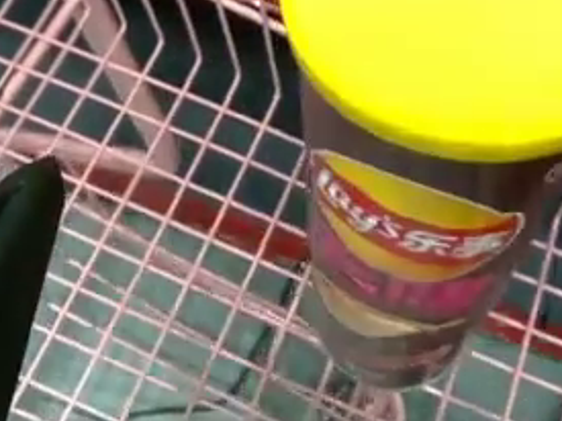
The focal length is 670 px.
the depth at the chip can at column 442, row 225 in meters?
0.131 m
Estimate how far the chip can at column 442, row 225 lies from the spot at column 446, row 95 in the physical scene. Measure in meters.
0.033 m
Range to the spot at column 446, row 95 in meters?
0.107 m
If you measured straight from the spot at column 413, row 150 to the spot at column 338, row 299 with a ruler, what would you get in meters?
0.098 m
In three-dimensional space, how far apart are the spot at column 370, row 276 and the spot at column 338, row 48 in meters?
0.075 m
how far behind the spot at column 370, row 276, depth-wise, is the spot at column 338, row 299 in meters?
0.030 m
Quick check: how far is the spot at column 338, row 117 from the spot at column 536, row 37 in meters?
0.035 m
From this vantage point, how far off is the spot at column 413, row 150 in meters?
0.110 m
